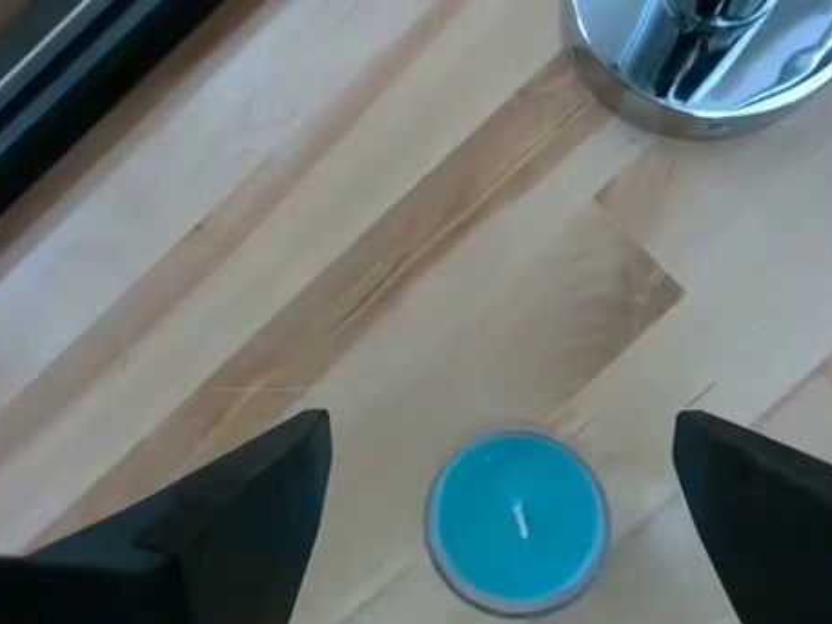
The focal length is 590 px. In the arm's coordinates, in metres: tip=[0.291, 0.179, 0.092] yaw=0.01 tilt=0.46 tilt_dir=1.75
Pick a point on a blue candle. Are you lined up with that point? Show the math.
Blue candle: pixel (516, 508)
Going straight down, the gripper lands at: (505, 417)
Gap right in the picture ~ 0.004 m
Gap up in the picture ~ -0.025 m
Picture right, in the arm's axes = (cos(yaw), sin(yaw)) = (cos(0.01), sin(0.01)) = (1.000, 0.010)
Picture up, in the arm's axes = (-sin(yaw), cos(yaw)) = (-0.010, 1.000)
Move = gap right * picture right + gap up * picture up = 0.004 * (1.000, 0.010) + (-0.025) * (-0.010, 1.000) = (0.004, -0.025) m
Target = tip + move = (0.291, 0.179) + (0.004, -0.025) = (0.295, 0.154) m
Length of the move = sqrt(0.004**2 + (-0.025)**2) = 0.025 m
Lined up (within 0.02 m)? 0.025 >= 0.02, so no
